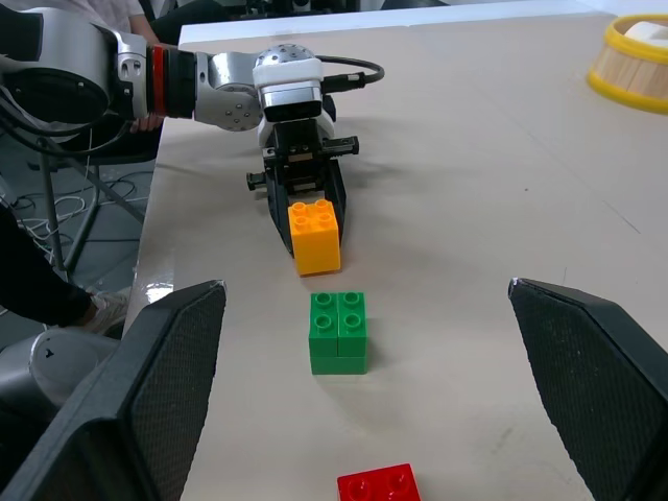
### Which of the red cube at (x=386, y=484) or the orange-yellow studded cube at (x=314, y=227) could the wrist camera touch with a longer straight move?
the orange-yellow studded cube

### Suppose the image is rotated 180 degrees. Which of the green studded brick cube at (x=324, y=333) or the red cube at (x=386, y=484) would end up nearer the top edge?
the red cube

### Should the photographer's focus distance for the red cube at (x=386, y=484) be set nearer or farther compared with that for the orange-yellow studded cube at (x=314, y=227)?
nearer

